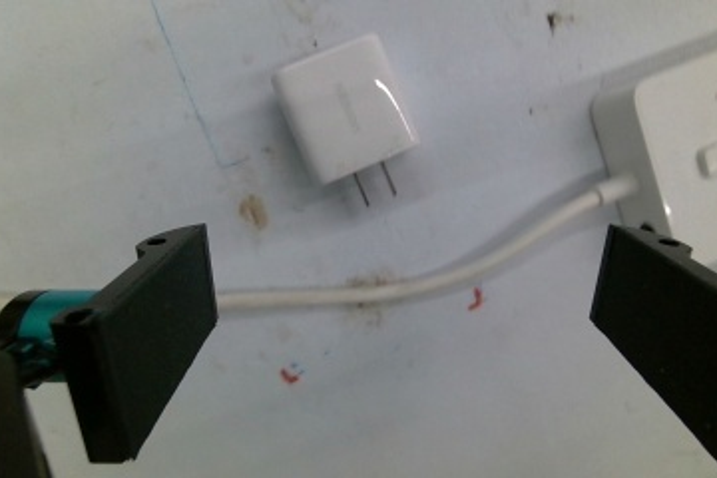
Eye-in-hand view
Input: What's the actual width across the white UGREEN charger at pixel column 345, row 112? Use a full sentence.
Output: The breadth of the white UGREEN charger at pixel column 345, row 112 is about 4.6 centimetres.
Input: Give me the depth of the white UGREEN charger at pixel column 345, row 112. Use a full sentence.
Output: The white UGREEN charger at pixel column 345, row 112 sits 17.1 centimetres from the camera.
